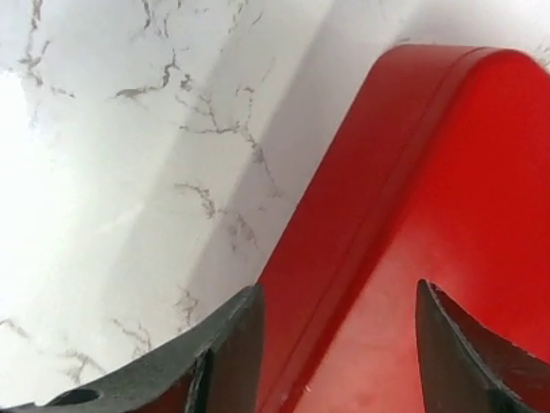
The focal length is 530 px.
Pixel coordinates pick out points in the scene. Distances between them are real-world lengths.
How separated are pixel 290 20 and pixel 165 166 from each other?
7.4cm

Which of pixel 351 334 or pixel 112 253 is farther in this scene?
pixel 112 253

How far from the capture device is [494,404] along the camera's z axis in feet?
0.226

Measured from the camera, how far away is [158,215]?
0.212 meters

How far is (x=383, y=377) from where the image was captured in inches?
7.35

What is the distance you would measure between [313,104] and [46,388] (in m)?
0.155

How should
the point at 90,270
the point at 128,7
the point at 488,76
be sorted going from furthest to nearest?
the point at 90,270 > the point at 128,7 > the point at 488,76

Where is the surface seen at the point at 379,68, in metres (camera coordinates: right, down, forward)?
(0.043, -0.057, 0.216)

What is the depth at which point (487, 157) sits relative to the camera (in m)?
0.174

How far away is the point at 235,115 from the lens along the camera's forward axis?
21.1 centimetres

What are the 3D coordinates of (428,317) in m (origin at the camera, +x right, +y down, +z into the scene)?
(0.037, 0.027, 0.124)

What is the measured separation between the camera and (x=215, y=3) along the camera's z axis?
0.197 meters

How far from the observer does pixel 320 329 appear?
0.178 meters

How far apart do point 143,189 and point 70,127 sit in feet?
0.107

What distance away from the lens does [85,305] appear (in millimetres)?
213

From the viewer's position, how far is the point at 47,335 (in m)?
0.211

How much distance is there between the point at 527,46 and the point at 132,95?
183 millimetres

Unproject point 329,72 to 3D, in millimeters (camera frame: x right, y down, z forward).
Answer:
(23, -55, 218)

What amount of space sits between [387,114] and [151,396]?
14.7cm

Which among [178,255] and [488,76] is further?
[178,255]

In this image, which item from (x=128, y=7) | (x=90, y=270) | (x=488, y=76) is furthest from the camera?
(x=90, y=270)

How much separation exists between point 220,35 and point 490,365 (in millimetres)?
157

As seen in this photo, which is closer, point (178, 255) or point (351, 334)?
point (351, 334)
